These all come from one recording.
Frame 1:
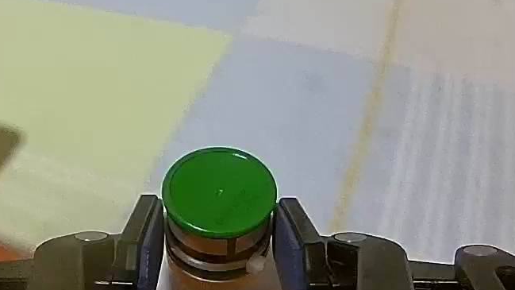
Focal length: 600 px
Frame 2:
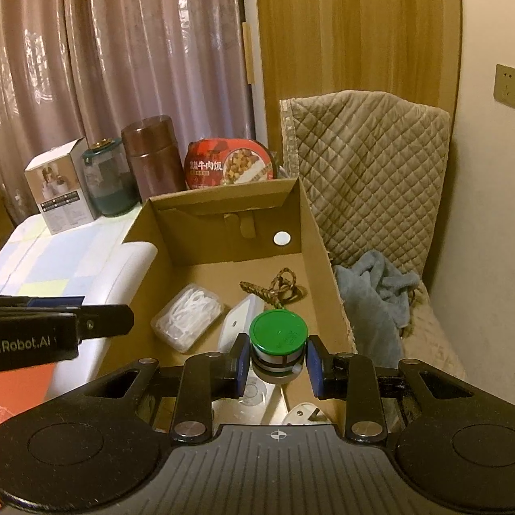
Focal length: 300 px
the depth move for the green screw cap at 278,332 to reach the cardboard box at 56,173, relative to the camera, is farther
